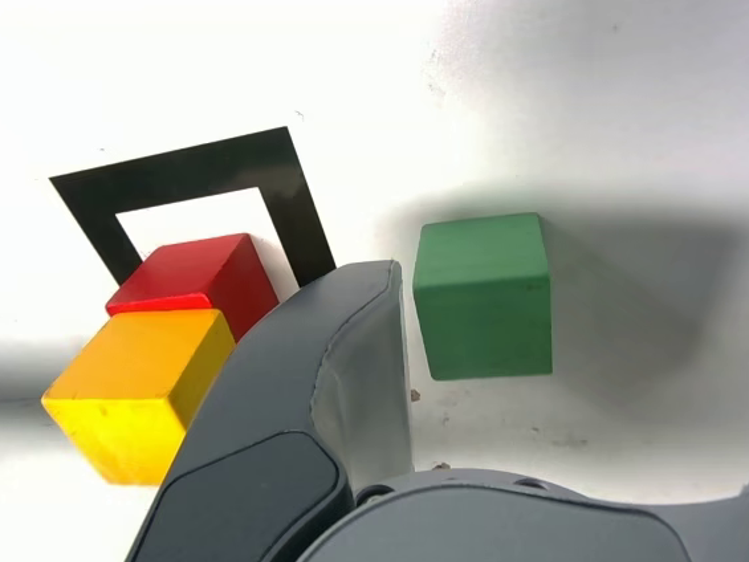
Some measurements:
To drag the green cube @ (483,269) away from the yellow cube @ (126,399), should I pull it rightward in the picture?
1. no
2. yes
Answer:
2.
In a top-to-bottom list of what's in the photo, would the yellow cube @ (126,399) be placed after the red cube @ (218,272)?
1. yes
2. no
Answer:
1.
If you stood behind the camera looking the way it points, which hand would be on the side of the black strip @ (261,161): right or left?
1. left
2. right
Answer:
1.
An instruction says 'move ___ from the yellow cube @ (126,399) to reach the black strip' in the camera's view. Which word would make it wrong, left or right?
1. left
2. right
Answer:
1.
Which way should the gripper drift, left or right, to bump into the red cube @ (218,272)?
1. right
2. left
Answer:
2.
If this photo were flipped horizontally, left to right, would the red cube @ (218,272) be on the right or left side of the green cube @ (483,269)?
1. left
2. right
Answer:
2.
